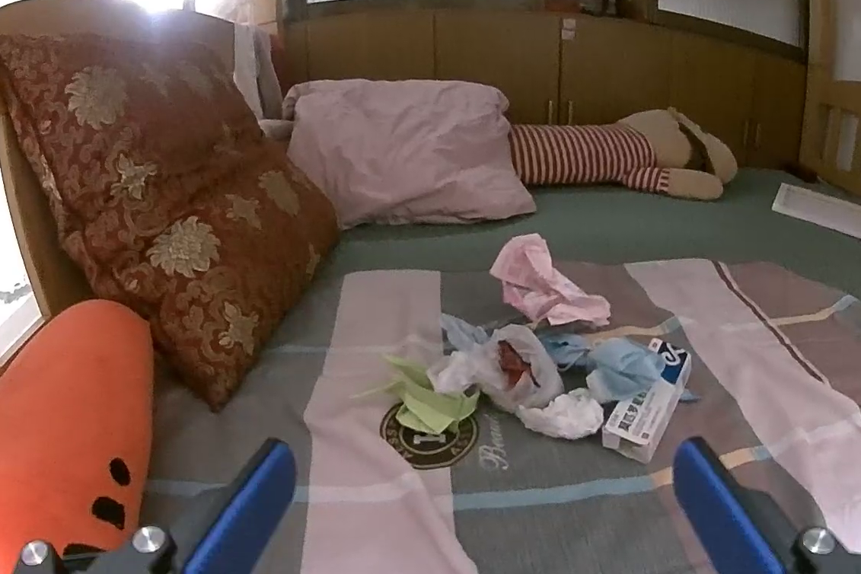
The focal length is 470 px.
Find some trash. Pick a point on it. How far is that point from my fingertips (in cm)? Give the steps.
Where the fingertips would meet: at (481, 434), depth ≈ 13.1 cm
Trash: at (537, 290), depth ≈ 50.4 cm
Forward = object depth − fingertip depth = 50.4 − 13.1 = 37.3 cm
Right of the fingertips ≈ 5.9 cm
Down from the fingertips ≈ -5.9 cm
Straight-line distance = √(forward² + right² + down²) = √(37.3² + 5.9² + (-5.9)²) = 38.2 cm
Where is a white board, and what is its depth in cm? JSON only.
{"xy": [858, 221], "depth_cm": 97.7}
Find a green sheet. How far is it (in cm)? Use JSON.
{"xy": [625, 231], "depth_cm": 82.1}
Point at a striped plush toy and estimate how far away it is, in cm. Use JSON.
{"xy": [655, 149], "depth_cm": 108.6}
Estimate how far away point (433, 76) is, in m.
1.25
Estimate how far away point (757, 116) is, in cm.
141.2
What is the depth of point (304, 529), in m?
0.29
